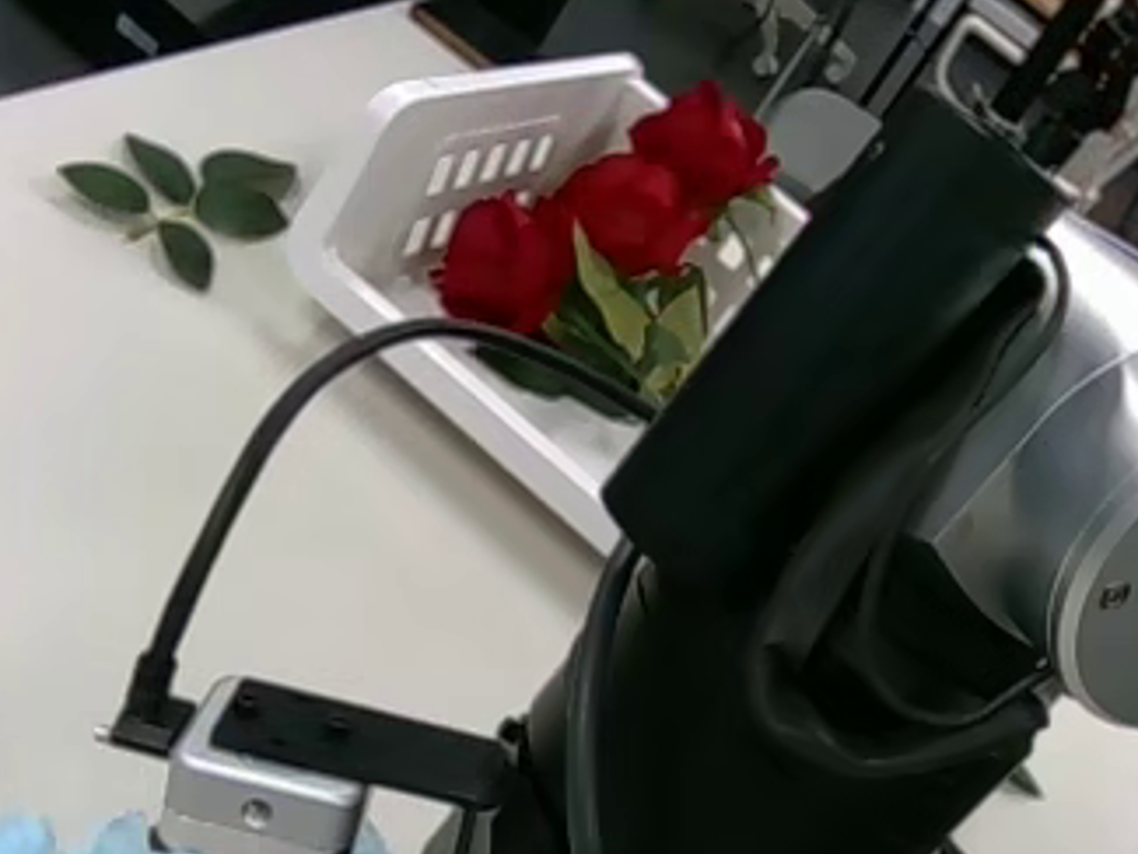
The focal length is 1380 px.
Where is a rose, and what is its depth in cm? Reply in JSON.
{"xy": [635, 218], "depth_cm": 73.4}
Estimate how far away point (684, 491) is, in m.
0.244
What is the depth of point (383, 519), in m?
0.628
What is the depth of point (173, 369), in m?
0.627
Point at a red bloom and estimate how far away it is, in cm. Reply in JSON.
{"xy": [705, 141], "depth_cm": 74.9}
